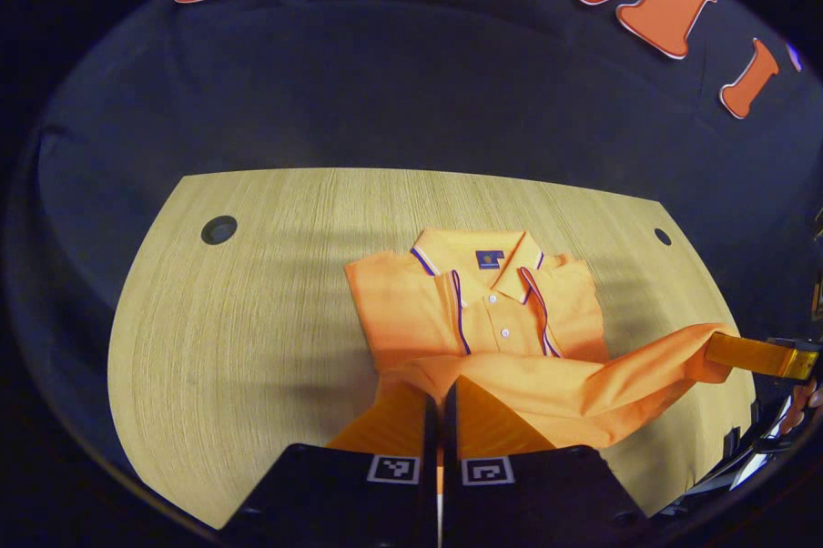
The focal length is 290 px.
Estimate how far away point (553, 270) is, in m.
0.383
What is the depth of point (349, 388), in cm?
23.9
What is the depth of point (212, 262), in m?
0.290
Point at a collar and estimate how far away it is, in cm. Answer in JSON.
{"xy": [446, 248], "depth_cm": 38.5}
